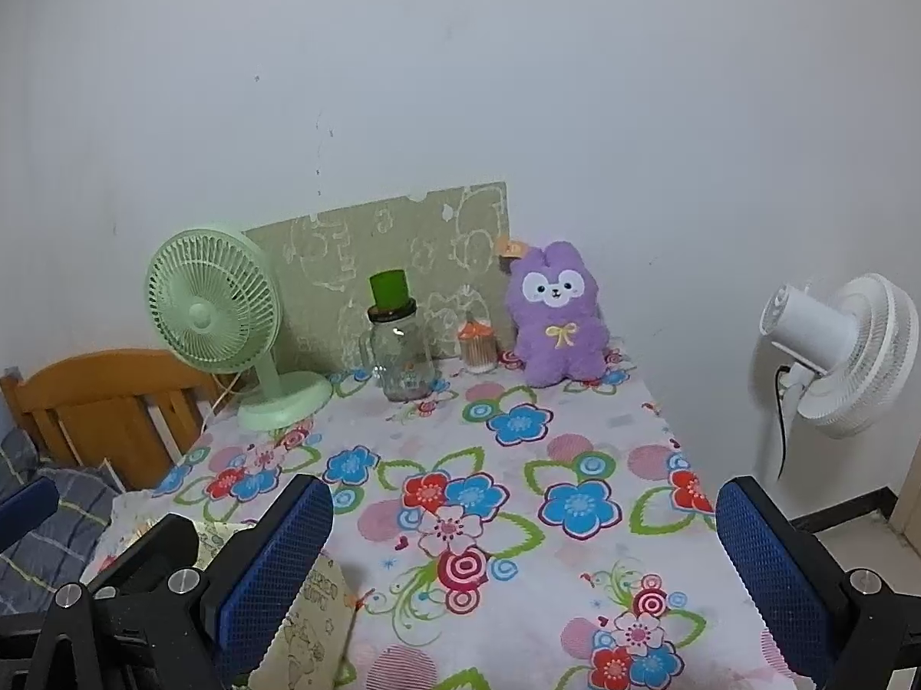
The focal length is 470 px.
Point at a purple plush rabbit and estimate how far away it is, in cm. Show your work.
Pixel: (549, 300)
Endpoints: (514, 321), (597, 307)
Size in pixels = √((597 − 514)² + (321 − 307)²) = 84 px
True size ≈ 12.2 cm
Distance = focal length × true size / size in pixels = 470 × 12.2 / 84 = 68.3 cm
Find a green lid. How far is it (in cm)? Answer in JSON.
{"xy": [387, 287], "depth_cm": 63.1}
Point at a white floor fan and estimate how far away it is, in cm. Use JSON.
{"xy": [853, 345], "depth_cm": 61.8}
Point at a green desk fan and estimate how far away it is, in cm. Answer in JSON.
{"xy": [212, 297], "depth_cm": 51.5}
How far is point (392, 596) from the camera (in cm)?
36.1
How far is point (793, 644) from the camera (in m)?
0.06
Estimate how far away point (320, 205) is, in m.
0.70
